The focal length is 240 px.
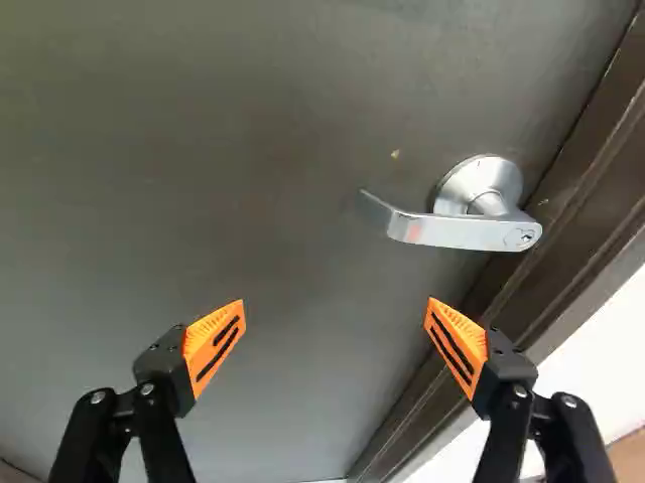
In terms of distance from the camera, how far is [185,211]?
216 millimetres

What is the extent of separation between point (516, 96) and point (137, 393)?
1.035 ft

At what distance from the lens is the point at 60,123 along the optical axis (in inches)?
6.62

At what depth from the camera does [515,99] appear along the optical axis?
7.69 inches

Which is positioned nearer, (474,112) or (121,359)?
(474,112)

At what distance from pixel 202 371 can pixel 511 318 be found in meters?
0.306

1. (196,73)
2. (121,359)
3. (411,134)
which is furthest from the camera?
(121,359)

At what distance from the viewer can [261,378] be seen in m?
0.378

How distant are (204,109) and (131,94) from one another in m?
0.048

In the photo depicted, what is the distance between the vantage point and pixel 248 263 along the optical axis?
0.255 m

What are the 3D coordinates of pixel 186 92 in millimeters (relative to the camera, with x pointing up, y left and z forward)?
(113, 103, 169)

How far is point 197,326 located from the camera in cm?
13.9

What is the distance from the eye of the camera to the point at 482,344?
12.9 centimetres

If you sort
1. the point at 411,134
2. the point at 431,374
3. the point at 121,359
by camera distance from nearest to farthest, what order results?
the point at 411,134 → the point at 121,359 → the point at 431,374

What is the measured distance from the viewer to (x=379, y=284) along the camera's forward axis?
0.295 m

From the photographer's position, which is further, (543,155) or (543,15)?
(543,155)

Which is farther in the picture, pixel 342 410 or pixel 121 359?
pixel 342 410

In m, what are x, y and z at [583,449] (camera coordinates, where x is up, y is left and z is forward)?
(-0.071, -0.090, 0.081)

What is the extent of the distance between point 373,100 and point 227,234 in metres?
0.175

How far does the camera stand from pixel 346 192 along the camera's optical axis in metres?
0.225

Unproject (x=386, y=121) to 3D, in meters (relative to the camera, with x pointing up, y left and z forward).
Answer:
(0.106, -0.045, 0.195)

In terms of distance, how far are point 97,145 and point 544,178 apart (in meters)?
0.392

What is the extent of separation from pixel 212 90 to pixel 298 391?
0.436 meters
